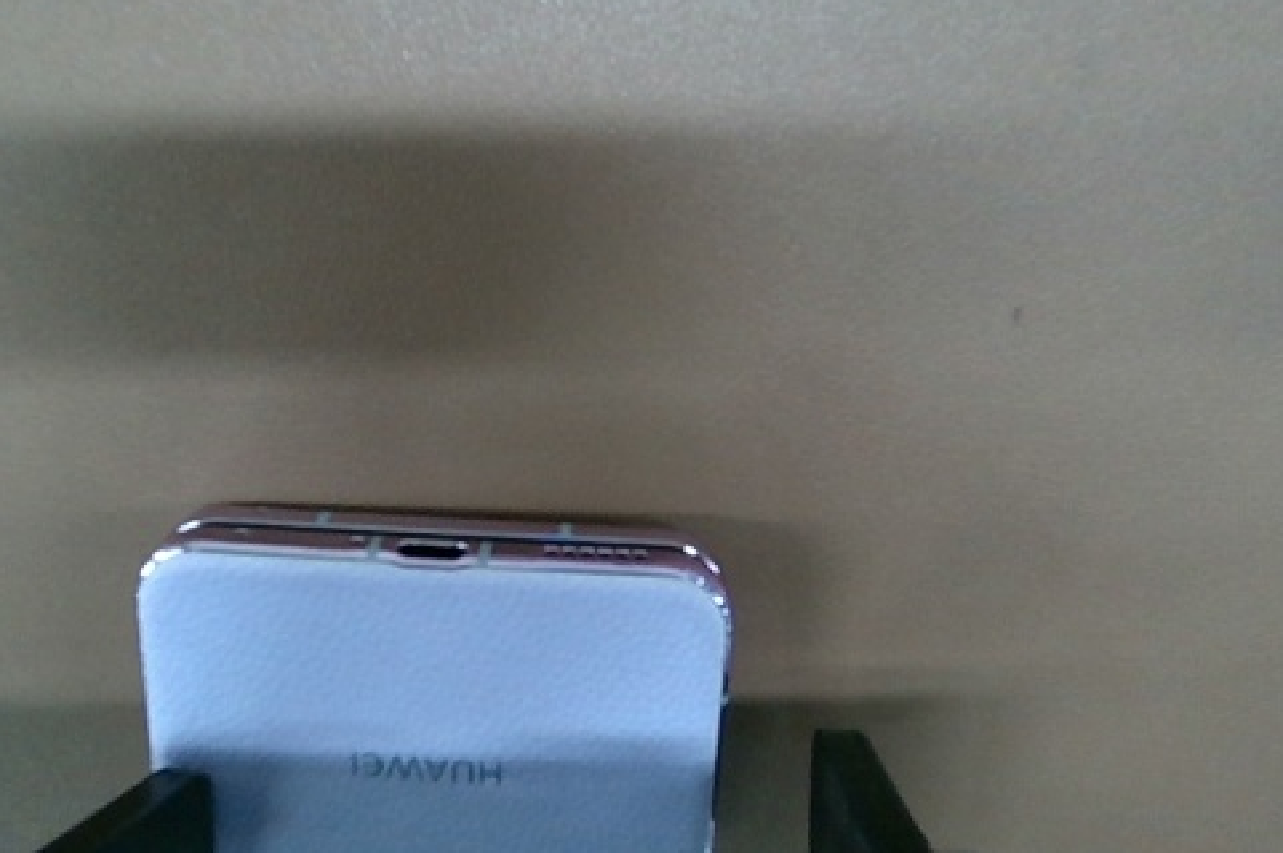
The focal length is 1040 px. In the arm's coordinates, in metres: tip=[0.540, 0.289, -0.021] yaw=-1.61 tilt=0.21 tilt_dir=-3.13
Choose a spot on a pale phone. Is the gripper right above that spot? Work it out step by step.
Pale phone: at (449, 718)
Where the gripper would land: (508, 754)
Error right in the picture ~ -0.005 m
Error up in the picture ~ 0.027 m
Picture right, in the arm's axes = (cos(yaw), sin(yaw)) = (cos(-1.61), sin(-1.61)) = (-0.039, -0.999)
Picture up, in the arm's axes = (-sin(yaw), cos(yaw)) = (0.999, -0.039)
Move = error right * picture right + error up * picture up = -0.005 * (-0.039, -0.999) + 0.027 * (0.999, -0.039) = (0.027, 0.004) m
Goal = tip + move = (0.540, 0.289) + (0.027, 0.004) = (0.567, 0.293) m
Length of the move = sqrt(0.027**2 + 0.004**2) = 0.027 m
Lined up (within 0.02 m)? 0.027 >= 0.02, so no
